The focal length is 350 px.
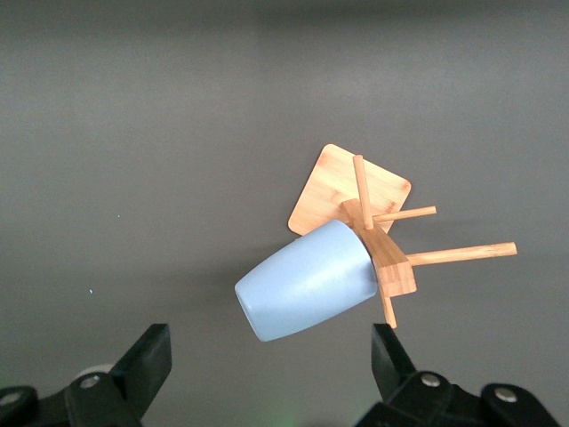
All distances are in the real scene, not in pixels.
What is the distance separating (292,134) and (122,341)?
51.1 cm

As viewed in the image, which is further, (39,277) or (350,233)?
(39,277)

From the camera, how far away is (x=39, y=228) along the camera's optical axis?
2.083 feet

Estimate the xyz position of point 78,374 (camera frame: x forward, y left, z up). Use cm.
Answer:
(68.4, 41.8, -32.0)

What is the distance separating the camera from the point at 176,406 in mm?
683

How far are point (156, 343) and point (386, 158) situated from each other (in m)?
0.509

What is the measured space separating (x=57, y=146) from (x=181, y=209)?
248mm

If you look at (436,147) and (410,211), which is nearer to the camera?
(410,211)

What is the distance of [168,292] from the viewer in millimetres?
641

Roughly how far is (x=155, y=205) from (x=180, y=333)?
9.73 inches

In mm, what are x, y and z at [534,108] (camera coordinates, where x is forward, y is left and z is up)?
(545, -396, 169)

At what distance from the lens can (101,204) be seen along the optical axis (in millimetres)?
619

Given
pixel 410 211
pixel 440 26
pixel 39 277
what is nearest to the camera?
pixel 410 211

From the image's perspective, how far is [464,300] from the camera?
60.7 centimetres

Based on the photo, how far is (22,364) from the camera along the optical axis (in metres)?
0.688

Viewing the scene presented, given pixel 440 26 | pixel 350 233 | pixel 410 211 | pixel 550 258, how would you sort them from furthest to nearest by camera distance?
pixel 550 258
pixel 440 26
pixel 410 211
pixel 350 233

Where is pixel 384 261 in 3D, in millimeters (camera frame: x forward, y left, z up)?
(271, -77, -37)

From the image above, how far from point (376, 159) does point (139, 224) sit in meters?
0.434

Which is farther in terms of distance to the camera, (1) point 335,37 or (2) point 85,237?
(2) point 85,237

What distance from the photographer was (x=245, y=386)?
0.665 m

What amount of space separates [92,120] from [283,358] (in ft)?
1.805

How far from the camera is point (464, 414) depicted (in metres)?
0.097

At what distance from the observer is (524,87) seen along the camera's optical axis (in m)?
0.540
